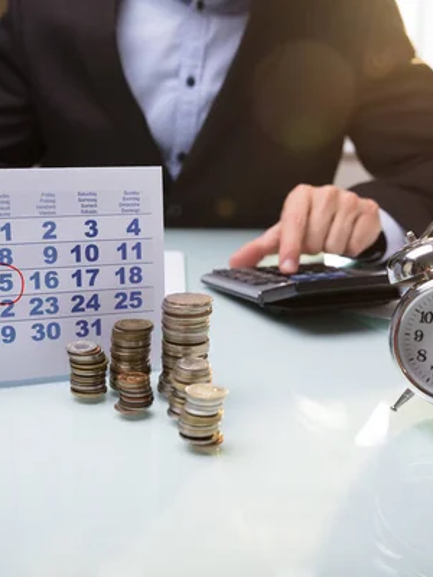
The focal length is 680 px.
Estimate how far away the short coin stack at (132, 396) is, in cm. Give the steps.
Endpoints: (134, 372), (134, 414)
True size ≈ 3.2 cm
Apparent size = 414 - 372 = 42 px
Distance = focal length × true size / apparent size = 680 × 3.2 / 42 = 51.8 cm
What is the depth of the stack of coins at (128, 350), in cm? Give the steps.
Endpoints: (119, 320), (116, 389)
True size ≈ 5.6 cm
Apparent size = √((119 - 116)² + (389 - 320)²) = 69 px
Distance = focal length × true size / apparent size = 680 × 5.6 / 69 = 55.2 cm
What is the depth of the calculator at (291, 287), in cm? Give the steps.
Endpoints: (209, 287), (388, 276)
True size ≈ 19.4 cm
Apparent size = √((388 - 209)² + (287 - 276)²) = 179 px
Distance = focal length × true size / apparent size = 680 × 19.4 / 179 = 73.7 cm
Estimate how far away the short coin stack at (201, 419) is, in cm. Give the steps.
Endpoints: (204, 383), (204, 447)
True size ≈ 4.2 cm
Apparent size = 447 - 383 = 64 px
Distance = focal length × true size / apparent size = 680 × 4.2 / 64 = 44.6 cm
